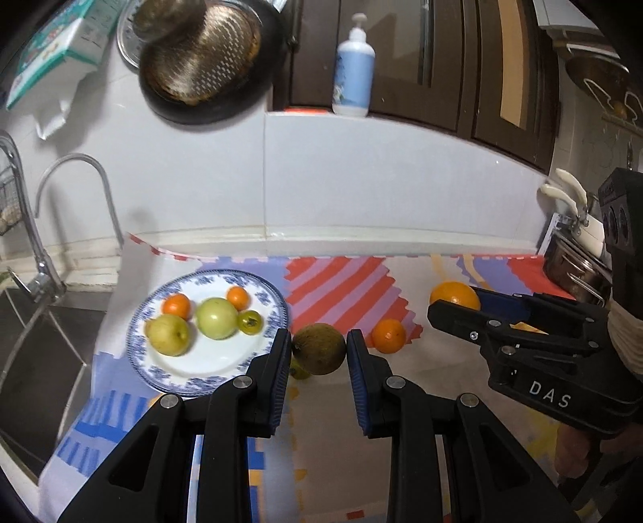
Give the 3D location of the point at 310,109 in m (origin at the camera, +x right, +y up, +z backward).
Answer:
(-0.014, 0.263, -0.335)

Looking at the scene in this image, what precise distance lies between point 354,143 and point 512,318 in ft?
1.057

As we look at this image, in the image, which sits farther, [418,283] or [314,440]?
[418,283]

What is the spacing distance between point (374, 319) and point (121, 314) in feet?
1.192

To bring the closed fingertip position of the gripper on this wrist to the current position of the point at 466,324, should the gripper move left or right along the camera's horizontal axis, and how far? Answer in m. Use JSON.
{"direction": "right", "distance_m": 0.087}

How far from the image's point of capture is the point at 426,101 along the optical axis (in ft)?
1.173

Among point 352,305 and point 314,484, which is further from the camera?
point 352,305

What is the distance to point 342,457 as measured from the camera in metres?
0.175

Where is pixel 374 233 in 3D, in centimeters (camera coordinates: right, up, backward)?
(10.0, 7.1, -43.3)

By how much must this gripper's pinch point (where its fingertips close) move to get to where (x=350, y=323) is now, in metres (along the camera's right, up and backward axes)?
(0.042, -0.030, -0.188)

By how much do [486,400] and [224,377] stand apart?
0.298m

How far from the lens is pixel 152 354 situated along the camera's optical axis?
0.235 meters

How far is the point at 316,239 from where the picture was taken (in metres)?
0.417

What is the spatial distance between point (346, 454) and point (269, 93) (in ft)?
1.524

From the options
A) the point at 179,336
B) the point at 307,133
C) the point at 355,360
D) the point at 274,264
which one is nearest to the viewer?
the point at 355,360

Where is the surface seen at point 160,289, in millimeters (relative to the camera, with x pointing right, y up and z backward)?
(-243, -25, -324)

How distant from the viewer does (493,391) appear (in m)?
0.223

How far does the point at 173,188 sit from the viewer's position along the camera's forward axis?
0.341m

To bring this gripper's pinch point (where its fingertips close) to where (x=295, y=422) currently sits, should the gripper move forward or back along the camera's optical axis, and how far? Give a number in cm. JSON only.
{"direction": "forward", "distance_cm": 7.2}

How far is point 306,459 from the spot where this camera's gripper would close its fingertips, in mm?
136

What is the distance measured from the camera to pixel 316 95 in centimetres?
34.4

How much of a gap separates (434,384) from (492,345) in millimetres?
181

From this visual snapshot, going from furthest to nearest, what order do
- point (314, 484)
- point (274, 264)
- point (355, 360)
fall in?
point (274, 264) > point (314, 484) > point (355, 360)

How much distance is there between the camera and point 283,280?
0.384 meters

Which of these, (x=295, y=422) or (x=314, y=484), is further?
(x=295, y=422)

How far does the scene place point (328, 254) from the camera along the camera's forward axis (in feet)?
1.423

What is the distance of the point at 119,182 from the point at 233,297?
0.309 m
